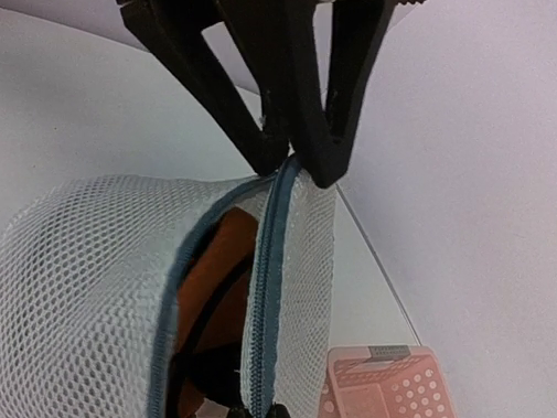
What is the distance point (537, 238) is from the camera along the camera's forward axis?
521 mm

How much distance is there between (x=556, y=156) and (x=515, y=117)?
3.85 inches

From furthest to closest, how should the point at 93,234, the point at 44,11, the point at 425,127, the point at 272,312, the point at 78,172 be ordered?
the point at 425,127
the point at 44,11
the point at 78,172
the point at 93,234
the point at 272,312

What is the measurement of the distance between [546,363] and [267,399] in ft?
2.044

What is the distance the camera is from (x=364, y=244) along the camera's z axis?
2.117 ft

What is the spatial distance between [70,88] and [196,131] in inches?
7.00

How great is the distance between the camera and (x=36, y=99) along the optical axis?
321mm

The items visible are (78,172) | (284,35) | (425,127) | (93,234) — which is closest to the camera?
(284,35)

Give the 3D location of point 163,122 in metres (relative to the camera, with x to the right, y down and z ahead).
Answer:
(-0.142, -0.108, 0.450)

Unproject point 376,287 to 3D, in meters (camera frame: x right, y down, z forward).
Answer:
(0.157, 0.123, 0.581)

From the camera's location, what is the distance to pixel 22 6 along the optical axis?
385mm

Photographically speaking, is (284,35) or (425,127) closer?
(284,35)

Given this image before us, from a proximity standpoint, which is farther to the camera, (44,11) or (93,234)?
(44,11)

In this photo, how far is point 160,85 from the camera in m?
0.502

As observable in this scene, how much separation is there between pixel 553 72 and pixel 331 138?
64.4 centimetres

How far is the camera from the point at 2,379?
0.334ft

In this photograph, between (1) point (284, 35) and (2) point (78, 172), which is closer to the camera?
(1) point (284, 35)

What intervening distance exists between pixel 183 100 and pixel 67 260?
1.441 ft

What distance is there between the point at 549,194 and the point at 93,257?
64.4 cm

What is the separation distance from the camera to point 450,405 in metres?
0.355

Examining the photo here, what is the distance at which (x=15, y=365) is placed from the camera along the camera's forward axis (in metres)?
0.103

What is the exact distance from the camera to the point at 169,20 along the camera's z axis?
0.100 meters

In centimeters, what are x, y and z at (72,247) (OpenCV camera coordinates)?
(-7.6, 1.4, 12.5)
